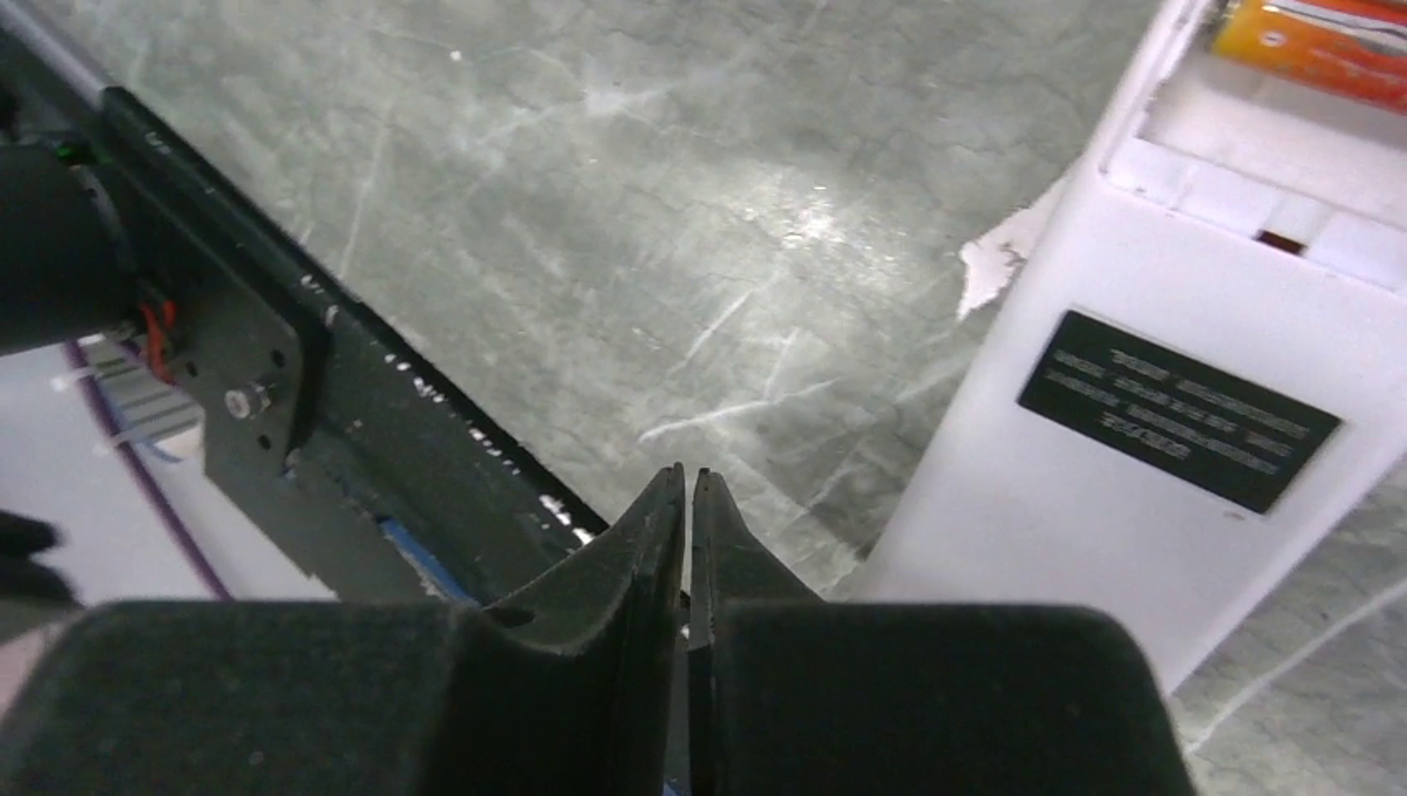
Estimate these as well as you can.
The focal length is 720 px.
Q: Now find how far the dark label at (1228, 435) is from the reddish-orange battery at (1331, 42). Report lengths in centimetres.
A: 5.0 centimeters
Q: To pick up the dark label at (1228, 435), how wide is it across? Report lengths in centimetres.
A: 1.6 centimeters
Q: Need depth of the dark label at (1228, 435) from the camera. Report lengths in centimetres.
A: 10.0 centimeters
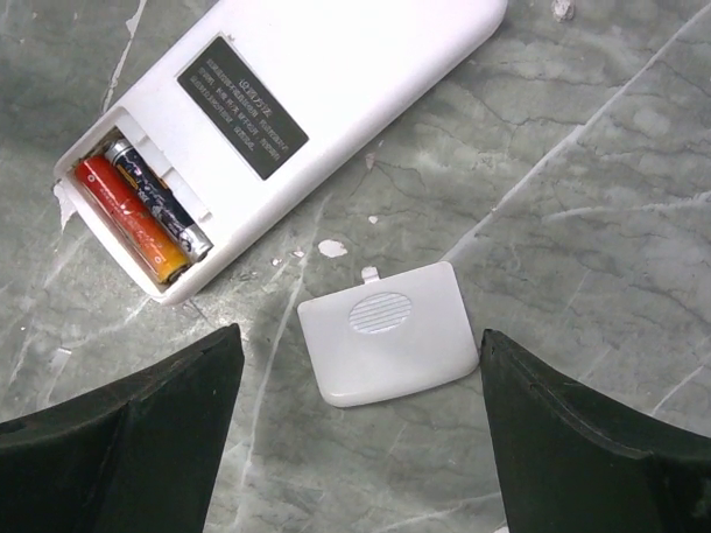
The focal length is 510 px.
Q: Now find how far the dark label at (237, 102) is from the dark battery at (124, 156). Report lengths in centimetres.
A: 3.9 centimeters
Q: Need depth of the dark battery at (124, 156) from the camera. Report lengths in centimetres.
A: 14.5 centimeters
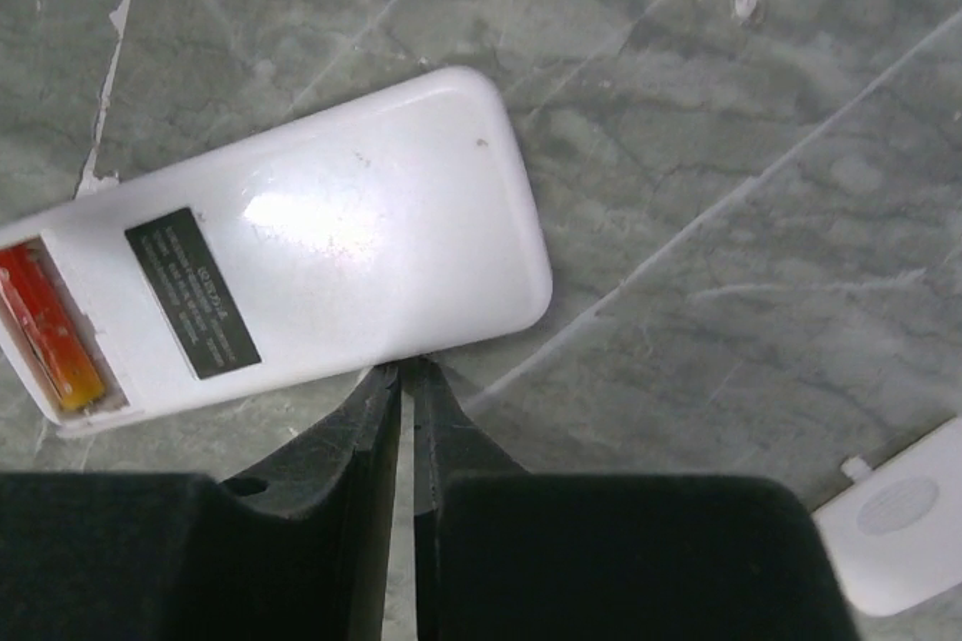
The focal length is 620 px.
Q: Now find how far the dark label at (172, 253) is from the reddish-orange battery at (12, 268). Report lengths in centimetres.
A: 4.2 centimeters
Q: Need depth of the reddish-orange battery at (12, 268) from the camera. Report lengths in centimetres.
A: 14.1 centimeters
